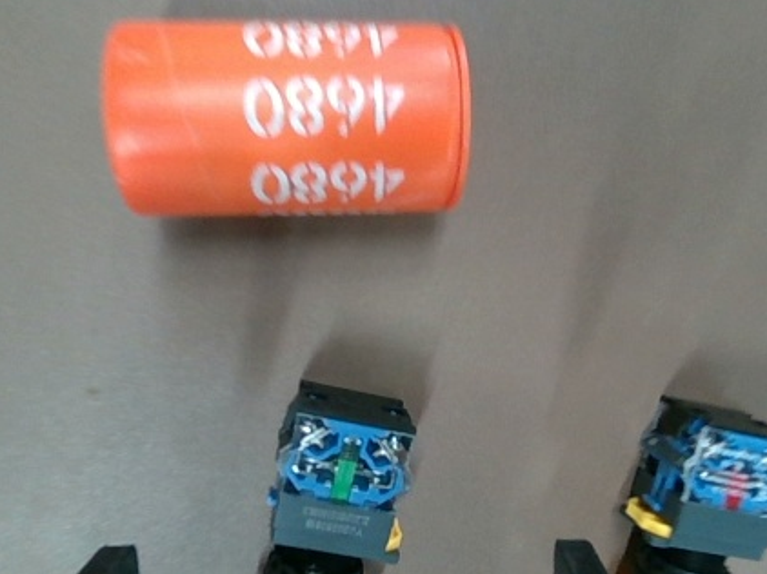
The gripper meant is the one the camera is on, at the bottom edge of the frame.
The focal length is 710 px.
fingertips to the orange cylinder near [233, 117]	10.5 cm
